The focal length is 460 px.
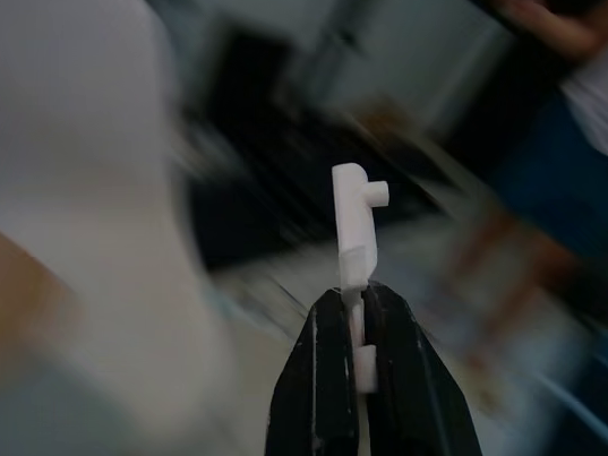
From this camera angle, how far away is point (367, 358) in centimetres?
8.1

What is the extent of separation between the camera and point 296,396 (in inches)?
2.82

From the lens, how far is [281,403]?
72 millimetres

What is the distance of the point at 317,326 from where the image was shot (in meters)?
0.085

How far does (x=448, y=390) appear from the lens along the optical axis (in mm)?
72

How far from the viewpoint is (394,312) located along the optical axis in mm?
86

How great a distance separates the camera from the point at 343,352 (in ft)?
0.256

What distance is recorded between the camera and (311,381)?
0.073 m

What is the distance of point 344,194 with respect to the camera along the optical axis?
12.0cm

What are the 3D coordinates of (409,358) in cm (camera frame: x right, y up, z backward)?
(1.8, -2.2, -7.6)

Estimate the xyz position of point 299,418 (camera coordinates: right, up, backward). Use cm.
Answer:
(-0.1, -2.9, -6.8)
